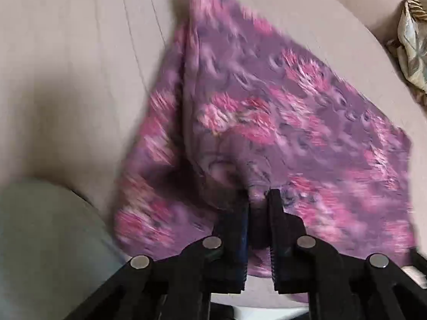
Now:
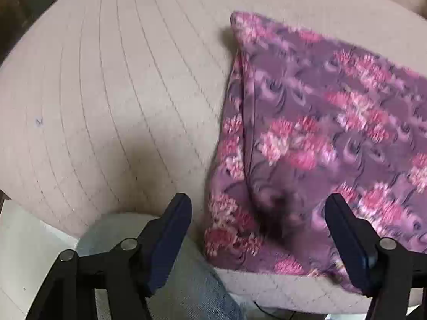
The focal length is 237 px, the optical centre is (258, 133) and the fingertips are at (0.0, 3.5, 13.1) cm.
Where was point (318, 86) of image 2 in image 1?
[261, 78]
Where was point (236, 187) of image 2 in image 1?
[156, 173]
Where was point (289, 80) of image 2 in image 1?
[234, 64]
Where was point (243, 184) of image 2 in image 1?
[165, 168]
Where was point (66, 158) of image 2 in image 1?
out of view
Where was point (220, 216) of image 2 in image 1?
[134, 201]
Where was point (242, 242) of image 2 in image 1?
[155, 232]
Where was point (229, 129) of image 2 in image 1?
[157, 107]
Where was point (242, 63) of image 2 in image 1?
[188, 36]
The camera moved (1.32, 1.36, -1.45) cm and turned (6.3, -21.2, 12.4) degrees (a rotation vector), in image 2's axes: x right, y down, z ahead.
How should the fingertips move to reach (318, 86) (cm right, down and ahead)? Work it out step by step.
Same point in image 1: (261, 78)
Lens distortion: too large to triangulate
Estimated depth ≈ 23.4 cm
Right of the camera ≈ 6.1 cm
Down from the camera ≈ -4.9 cm
Offset = (right, down, depth) - fingertips = (6.1, -4.9, 23.4) - (0.0, 3.5, 13.1) = (6.1, -8.4, 10.3) cm
Between the fingers? no
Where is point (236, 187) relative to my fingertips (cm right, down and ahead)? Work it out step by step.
Same point in image 1: (156, 173)
Lens distortion: too large to triangulate
Estimated depth ≈ 18.7 cm
Right of the camera = (x - centre x) · depth / focal length = (236 - 258) · 18.7 / 237 = -1.7 cm
Down from the camera = (y - centre y) · depth / focal length = (187 - 133) · 18.7 / 237 = 4.3 cm
Offset = (right, down, depth) - fingertips = (-1.7, 4.3, 18.7) - (0.0, 3.5, 13.1) = (-1.7, 0.8, 5.6) cm
Between the fingers? no
